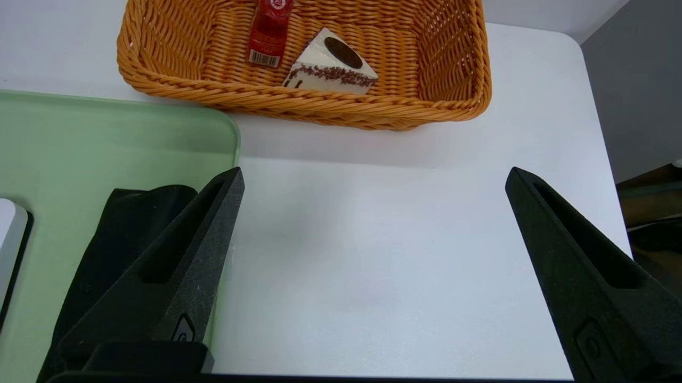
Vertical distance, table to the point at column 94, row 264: 3.5 cm.
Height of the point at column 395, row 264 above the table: 0.0 cm.
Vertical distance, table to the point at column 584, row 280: 24.3 cm.
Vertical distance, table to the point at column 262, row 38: 6.1 cm.
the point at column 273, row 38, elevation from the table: 6.3 cm.
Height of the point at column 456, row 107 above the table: 8.7 cm.
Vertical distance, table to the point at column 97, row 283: 3.7 cm.
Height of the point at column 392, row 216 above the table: 0.0 cm.
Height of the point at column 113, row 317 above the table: 24.0 cm.
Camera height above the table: 31.3 cm.
